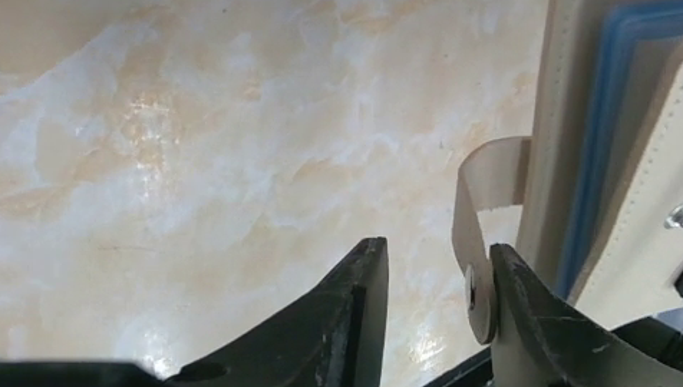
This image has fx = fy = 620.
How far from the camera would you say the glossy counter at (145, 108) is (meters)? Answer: Roughly 0.220m.
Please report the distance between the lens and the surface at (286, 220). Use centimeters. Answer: Roughly 28.2cm.
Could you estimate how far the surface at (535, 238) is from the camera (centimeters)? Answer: Roughly 14.7cm.
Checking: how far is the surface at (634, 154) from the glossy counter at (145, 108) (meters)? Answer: Roughly 0.162m.
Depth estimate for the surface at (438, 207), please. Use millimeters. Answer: Roughly 353mm.
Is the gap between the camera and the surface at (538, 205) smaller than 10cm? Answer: No.
